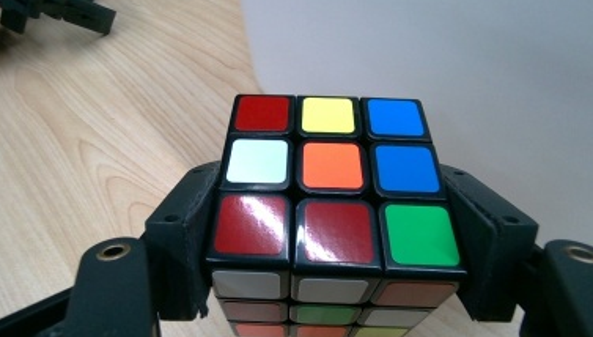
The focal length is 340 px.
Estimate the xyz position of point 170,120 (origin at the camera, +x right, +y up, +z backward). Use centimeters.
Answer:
(-9.5, 3.6, -25.8)

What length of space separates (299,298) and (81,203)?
0.192 m

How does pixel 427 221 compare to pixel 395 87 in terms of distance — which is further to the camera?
pixel 395 87

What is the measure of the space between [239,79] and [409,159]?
0.219m

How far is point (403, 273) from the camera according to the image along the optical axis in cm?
7.4

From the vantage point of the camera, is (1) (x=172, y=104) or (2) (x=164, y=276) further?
(1) (x=172, y=104)

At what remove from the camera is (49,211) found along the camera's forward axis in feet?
0.702

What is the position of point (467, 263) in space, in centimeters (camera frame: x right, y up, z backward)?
(3.8, -2.1, -7.6)

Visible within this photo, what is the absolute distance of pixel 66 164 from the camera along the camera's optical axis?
0.775 feet

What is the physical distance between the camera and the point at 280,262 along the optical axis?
0.074 metres

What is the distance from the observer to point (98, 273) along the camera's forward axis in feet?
0.194

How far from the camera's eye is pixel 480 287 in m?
0.072

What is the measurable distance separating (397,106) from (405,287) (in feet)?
0.174

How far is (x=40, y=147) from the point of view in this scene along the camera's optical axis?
9.69 inches

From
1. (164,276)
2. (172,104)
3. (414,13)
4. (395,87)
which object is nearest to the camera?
(164,276)

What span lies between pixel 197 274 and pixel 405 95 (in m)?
0.113

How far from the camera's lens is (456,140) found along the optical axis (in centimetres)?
14.0

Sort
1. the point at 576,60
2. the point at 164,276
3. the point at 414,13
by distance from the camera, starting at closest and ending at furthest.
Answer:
the point at 164,276
the point at 576,60
the point at 414,13

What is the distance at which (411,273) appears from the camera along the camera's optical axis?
74mm

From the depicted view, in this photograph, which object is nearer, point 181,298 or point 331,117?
point 181,298

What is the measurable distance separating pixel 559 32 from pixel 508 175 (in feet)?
0.192

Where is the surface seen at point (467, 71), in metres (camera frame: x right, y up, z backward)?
(0.058, 0.033, -0.116)
